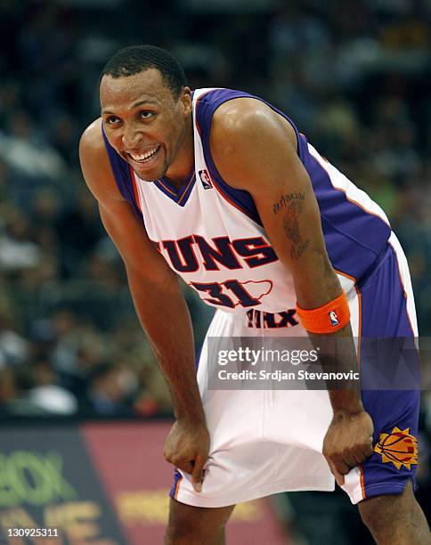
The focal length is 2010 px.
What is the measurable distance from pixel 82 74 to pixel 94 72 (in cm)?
19

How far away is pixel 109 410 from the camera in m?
13.2

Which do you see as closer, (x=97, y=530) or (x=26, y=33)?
(x=97, y=530)

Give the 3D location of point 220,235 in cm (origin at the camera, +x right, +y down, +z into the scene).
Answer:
(2, -13, 703)

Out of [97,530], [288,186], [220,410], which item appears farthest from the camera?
[97,530]

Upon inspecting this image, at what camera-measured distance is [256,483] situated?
772cm

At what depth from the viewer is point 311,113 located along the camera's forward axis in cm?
2361

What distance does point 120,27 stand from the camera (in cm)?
2469

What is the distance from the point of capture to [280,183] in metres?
6.53

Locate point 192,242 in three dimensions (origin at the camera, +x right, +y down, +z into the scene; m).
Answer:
(-0.08, -0.11, 7.18)

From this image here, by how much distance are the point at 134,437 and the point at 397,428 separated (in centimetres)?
599

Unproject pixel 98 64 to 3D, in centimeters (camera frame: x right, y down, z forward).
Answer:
(-134, -238, 2300)

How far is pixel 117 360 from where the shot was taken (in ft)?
51.9

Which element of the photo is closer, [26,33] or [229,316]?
[229,316]

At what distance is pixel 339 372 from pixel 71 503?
211 inches

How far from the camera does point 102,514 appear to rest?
39.4 ft

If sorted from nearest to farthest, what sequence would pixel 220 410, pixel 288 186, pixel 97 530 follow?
pixel 288 186 < pixel 220 410 < pixel 97 530

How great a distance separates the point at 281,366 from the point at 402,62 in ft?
60.5

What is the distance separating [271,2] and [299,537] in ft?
47.5

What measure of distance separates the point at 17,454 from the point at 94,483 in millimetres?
517

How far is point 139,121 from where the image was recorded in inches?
260

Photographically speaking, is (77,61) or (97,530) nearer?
(97,530)

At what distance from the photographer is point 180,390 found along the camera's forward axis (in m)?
7.97
